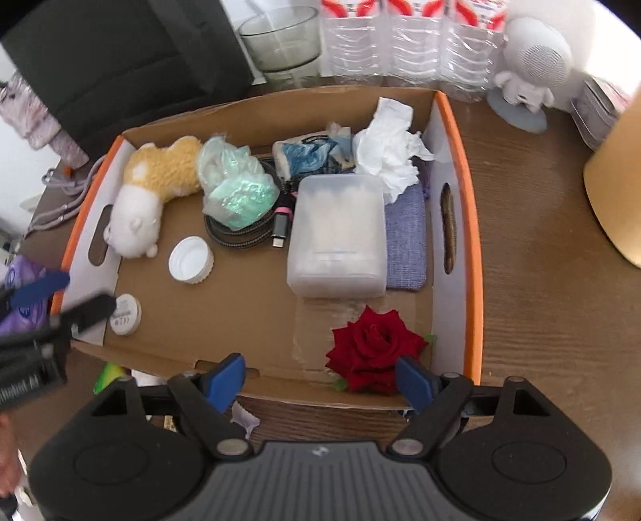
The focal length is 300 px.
**Question:** how much behind the point at (456, 347) is the point at (252, 364)
Report lengths in mm.
**Answer:** My estimate is 66 millimeters.

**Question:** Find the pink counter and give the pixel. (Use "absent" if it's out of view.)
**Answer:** absent

**Question:** Quick one: depth of the red rose in mm? (Use "absent" if it's out of view.)
**Answer:** That's 173 millimeters.

**Question:** how much further is the point at (99, 236) than the cardboard box at (457, 160) from the cam
Report lengths in mm. (Use "absent" if it's out of view.)
**Answer:** It's 73 millimeters farther away.

